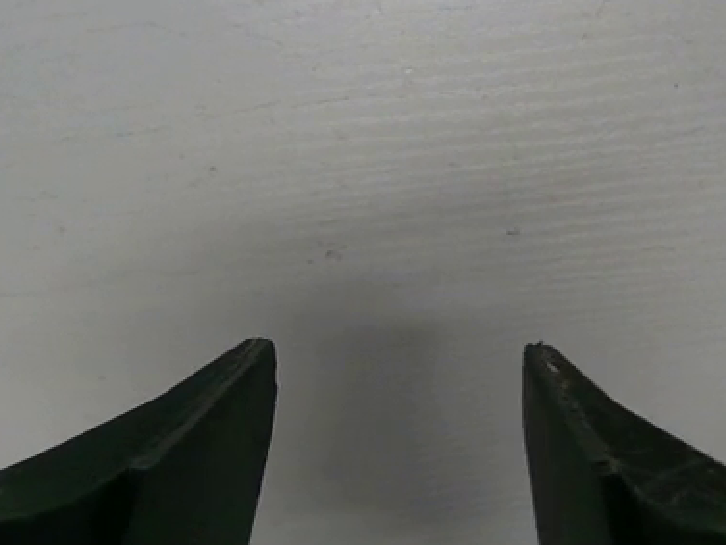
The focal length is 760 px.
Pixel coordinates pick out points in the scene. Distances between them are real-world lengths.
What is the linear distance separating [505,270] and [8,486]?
0.548 feet

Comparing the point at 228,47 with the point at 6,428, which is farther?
the point at 6,428

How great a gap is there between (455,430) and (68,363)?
0.410ft

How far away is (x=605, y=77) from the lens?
0.21 m

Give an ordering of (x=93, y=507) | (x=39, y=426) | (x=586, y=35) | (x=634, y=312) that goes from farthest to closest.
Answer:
(x=39, y=426) → (x=634, y=312) → (x=586, y=35) → (x=93, y=507)

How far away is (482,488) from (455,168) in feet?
0.35

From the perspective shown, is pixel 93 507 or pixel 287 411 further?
pixel 287 411

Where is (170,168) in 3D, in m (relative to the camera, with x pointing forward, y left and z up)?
(0.225, 0.056, 0.030)

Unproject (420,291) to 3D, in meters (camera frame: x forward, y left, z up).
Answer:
(0.230, -0.018, -0.006)

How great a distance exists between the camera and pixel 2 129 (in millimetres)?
226

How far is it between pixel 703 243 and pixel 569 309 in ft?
0.15

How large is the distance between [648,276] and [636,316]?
0.01m

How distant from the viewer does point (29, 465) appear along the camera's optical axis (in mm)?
90

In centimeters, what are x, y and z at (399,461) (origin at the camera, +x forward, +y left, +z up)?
(24.8, -1.2, -6.2)

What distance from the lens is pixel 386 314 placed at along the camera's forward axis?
0.765ft

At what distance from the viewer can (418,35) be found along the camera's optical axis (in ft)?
0.68

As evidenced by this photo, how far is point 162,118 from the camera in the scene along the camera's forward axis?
221 millimetres

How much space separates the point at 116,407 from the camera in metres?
0.25

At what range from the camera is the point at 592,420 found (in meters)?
0.10

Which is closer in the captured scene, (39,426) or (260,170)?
(260,170)

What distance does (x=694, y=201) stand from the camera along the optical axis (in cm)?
21.5

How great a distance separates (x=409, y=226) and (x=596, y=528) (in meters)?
0.15

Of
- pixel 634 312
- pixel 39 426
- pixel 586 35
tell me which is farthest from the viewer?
pixel 39 426
